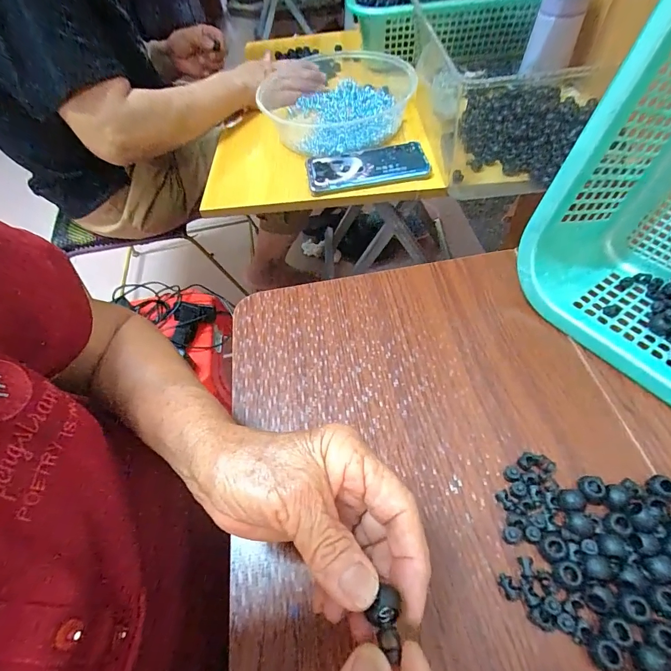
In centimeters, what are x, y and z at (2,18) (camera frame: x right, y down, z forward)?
(-43.5, -41.5, 48.4)

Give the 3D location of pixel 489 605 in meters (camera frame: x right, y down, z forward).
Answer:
(0.091, 0.160, 0.219)

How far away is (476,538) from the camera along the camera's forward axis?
238 mm

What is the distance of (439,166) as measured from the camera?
0.515m

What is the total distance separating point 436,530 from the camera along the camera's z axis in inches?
9.55

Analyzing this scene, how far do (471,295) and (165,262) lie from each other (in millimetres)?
1299

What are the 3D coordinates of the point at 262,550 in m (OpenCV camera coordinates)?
(-0.048, 0.140, 0.241)

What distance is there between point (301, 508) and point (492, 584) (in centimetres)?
14.6

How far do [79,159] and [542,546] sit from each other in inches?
31.62

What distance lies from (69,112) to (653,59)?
24.99 inches

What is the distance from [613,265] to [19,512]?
1.573 ft

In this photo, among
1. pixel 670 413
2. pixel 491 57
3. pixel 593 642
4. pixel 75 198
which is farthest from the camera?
pixel 491 57

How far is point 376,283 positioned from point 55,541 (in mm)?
300

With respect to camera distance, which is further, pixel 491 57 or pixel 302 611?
pixel 491 57

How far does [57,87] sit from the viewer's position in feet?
1.750

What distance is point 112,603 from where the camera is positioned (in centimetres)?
21.9

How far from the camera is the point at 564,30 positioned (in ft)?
2.162

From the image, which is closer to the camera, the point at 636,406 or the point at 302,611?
the point at 302,611

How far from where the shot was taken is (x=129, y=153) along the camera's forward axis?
54.0 centimetres

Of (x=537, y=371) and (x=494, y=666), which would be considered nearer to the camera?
(x=494, y=666)

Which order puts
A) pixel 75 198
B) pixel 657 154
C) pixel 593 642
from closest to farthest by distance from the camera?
1. pixel 593 642
2. pixel 657 154
3. pixel 75 198

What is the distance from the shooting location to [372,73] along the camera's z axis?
0.740 meters

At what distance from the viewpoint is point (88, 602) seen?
0.208m
